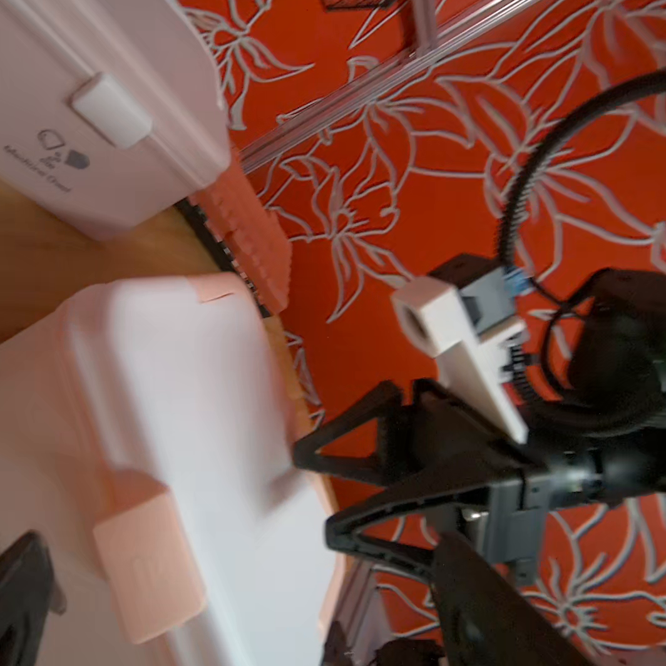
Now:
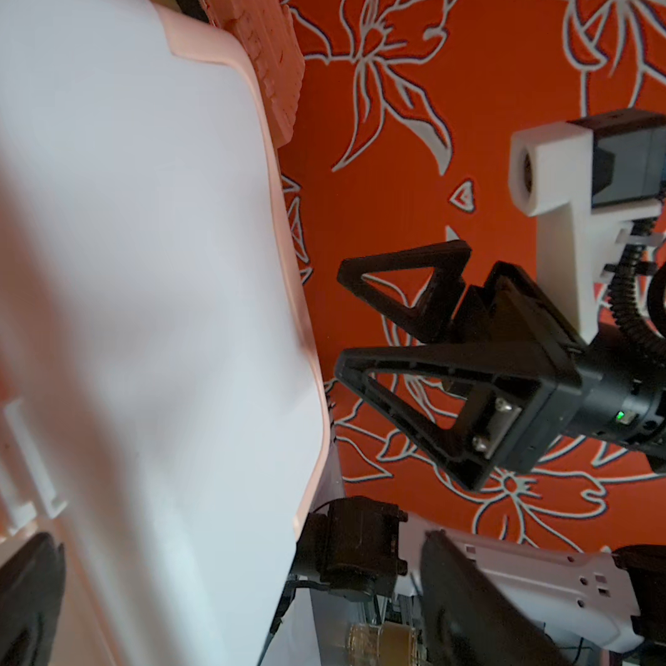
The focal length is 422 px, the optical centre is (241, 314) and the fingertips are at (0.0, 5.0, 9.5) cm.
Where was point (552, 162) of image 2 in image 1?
[435, 315]
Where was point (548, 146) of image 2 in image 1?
[428, 305]
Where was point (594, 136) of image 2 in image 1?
[457, 287]
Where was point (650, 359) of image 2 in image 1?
[569, 432]
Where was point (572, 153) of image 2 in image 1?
[447, 304]
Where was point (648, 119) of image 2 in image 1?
[487, 265]
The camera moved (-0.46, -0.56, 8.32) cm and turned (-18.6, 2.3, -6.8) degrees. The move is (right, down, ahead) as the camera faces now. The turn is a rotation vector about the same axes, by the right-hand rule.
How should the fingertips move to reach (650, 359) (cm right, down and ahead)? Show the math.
In image 1: (569, 432)
Lens distortion: small
Corrected for the turn = (569, 432) rotated by (18.6, -2.3, 6.8) degrees = (521, 325)
Shift in x = 521 - 650 = -129 px
Pixels from centre = 521 - 241 = 280 px
Depth = (focal length · move right - pixels from centre · move ahead) / shift = (422 · (-0.46) - 280 · 8.32) / (-129) = (-194.12 - 2329.6) / (-129) = -2523.72 / (-129) = 19.6 cm
Right of the camera = (x - centre x) · depth / focal length = (650 - 241) · 19.6 / 422 = 19.0 cm
Down from the camera = (y - centre y) · depth / focal length = (359 - 314) · 19.6 / 422 = 2.1 cm
Offset = (right, down, depth) - fingertips = (19.0, 2.1, 19.6) - (0.0, 5.0, 9.5) = (19.0, -2.9, 10.1) cm
Is that point where the fingertips would close? no
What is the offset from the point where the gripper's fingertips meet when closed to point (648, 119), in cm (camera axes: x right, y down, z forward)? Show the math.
In image 1: (487, 265)
Lens distortion: small
Corrected for the turn = (487, 265) rotated by (18.6, -2.3, 6.8) degrees = (497, 151)
Shift in x = 497 - 648 = -151 px
Pixels from centre = 497 - 241 = 256 px
Depth = (focal length · move right - pixels from centre · move ahead) / shift = (422 · (-0.46) - 256 · 8.32) / (-151) = (-194.12 - 2129.92) / (-151) = -2324.04 / (-151) = 15.4 cm
Right of the camera ≈ 14.9 cm
Down from the camera ≈ -6.7 cm
Offset = (right, down, depth) - fingertips = (14.9, -6.7, 15.4) - (0.0, 5.0, 9.5) = (14.9, -11.7, 5.9) cm
Is that point where the fingertips would close? no
